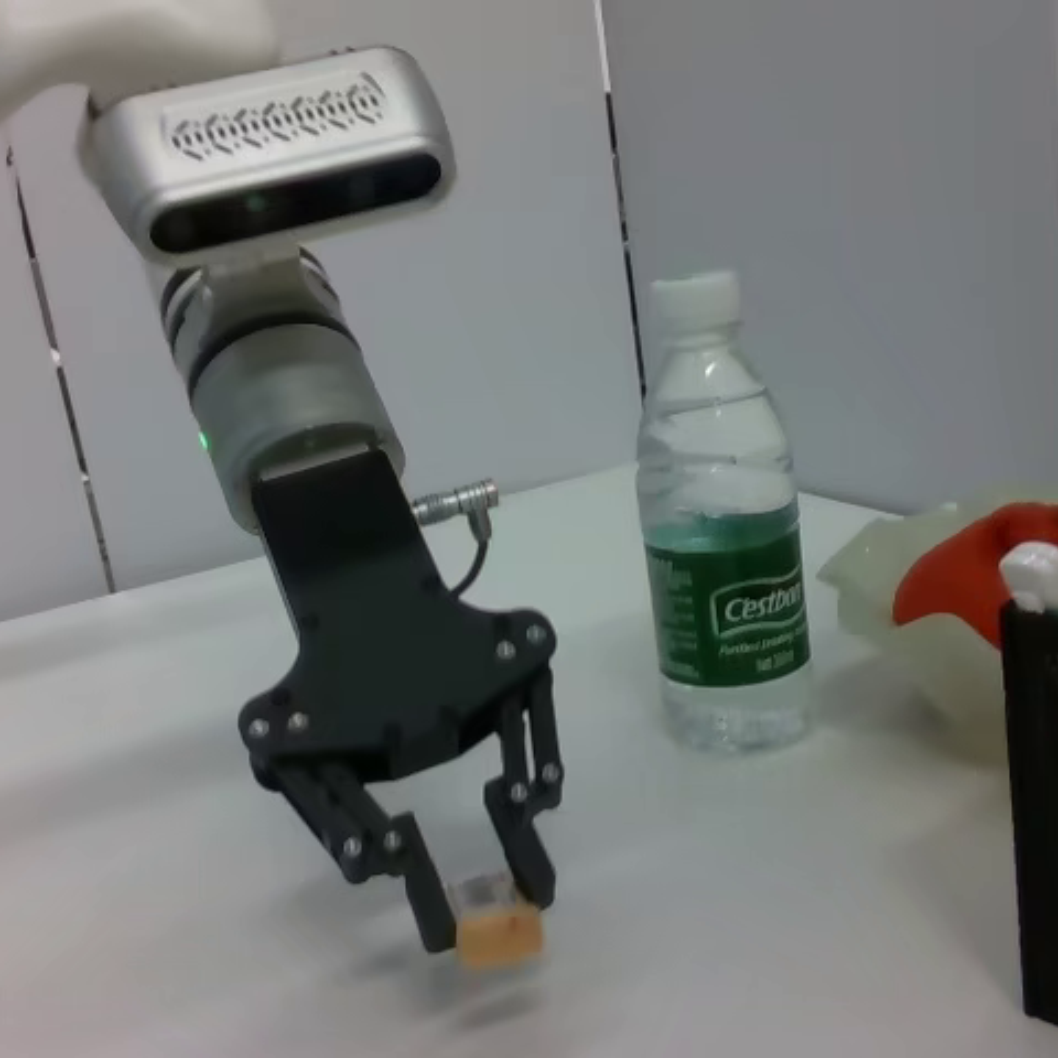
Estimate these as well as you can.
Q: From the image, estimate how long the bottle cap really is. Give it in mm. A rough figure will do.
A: Roughly 30 mm.
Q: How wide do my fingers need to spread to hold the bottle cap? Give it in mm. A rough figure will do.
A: Roughly 19 mm.
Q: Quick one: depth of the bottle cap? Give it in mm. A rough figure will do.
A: Roughly 474 mm.
